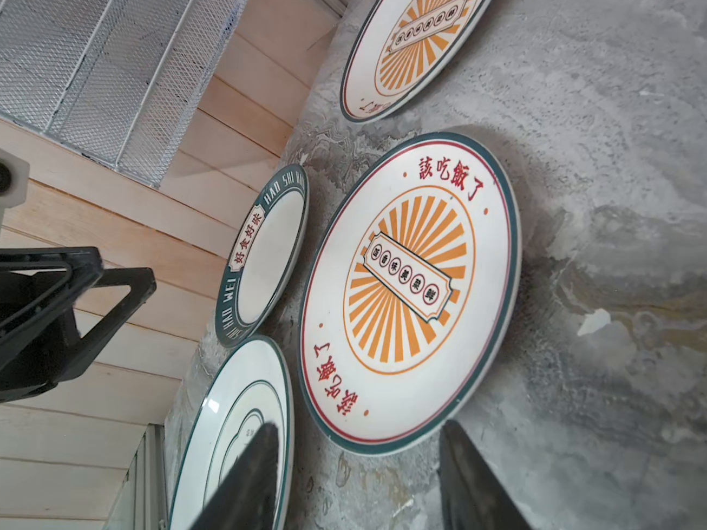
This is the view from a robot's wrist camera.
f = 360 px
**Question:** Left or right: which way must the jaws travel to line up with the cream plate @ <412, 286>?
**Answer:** right

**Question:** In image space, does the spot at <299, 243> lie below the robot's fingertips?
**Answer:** no

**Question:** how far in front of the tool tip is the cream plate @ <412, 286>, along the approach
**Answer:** 114 mm

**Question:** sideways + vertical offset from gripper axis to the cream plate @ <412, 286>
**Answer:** 35 mm to the right / 33 mm down

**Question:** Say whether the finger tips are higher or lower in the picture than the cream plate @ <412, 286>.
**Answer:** lower

